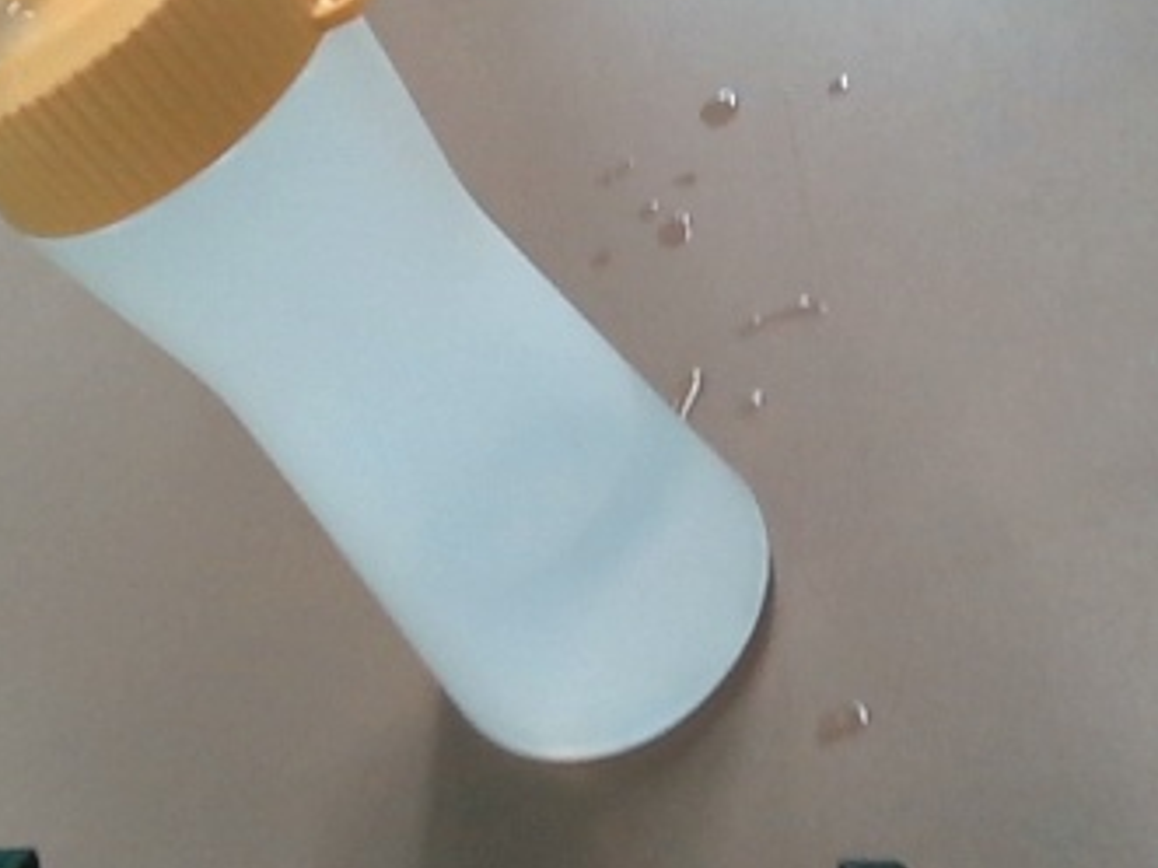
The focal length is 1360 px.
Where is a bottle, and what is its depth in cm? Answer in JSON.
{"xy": [155, 78], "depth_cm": 14.9}
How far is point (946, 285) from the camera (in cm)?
28.1
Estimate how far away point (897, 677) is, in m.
0.234
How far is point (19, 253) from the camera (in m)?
0.489
